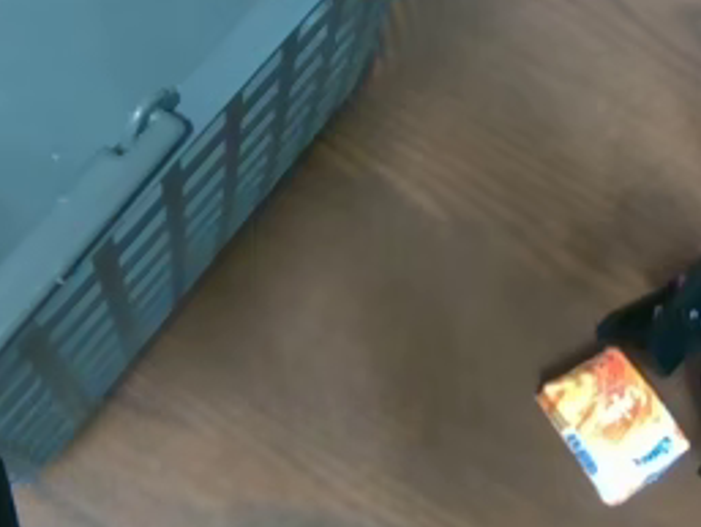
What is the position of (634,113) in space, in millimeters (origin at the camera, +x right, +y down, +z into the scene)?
(198, -104, 598)

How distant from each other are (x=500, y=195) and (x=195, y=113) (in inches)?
13.20

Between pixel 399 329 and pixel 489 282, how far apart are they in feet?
0.210

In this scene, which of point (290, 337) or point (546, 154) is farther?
point (546, 154)

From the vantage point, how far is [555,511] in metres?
0.497

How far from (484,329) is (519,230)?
0.232ft

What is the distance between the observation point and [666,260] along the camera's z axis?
0.559 metres

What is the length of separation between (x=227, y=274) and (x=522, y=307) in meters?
0.177

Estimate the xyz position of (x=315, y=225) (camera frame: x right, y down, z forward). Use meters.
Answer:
(-0.020, -0.024, 0.547)

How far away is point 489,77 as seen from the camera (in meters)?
0.598

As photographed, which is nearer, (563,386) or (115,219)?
(115,219)

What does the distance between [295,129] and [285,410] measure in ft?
0.518

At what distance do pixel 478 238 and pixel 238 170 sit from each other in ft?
0.674

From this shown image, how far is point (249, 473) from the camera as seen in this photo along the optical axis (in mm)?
490

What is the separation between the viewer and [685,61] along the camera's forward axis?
0.619 m

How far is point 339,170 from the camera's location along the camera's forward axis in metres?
0.562

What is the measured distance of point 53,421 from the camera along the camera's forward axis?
1.348 feet

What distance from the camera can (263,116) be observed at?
14.59 inches

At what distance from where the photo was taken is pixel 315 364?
515 mm

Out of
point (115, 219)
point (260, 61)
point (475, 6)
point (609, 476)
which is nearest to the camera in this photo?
point (115, 219)

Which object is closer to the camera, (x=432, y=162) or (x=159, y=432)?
(x=159, y=432)

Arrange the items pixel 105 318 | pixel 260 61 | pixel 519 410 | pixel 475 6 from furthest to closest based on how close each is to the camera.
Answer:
pixel 475 6 → pixel 519 410 → pixel 105 318 → pixel 260 61

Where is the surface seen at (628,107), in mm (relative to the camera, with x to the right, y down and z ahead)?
(195, -109, 599)
